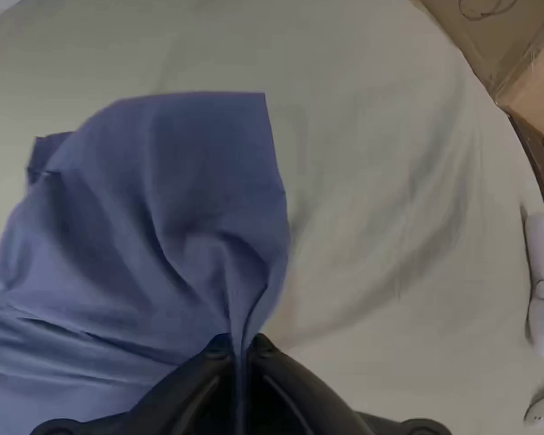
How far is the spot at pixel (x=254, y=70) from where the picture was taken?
0.172 m
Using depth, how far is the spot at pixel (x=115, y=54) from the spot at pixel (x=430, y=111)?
0.282 m
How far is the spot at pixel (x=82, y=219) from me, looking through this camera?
0.122 m
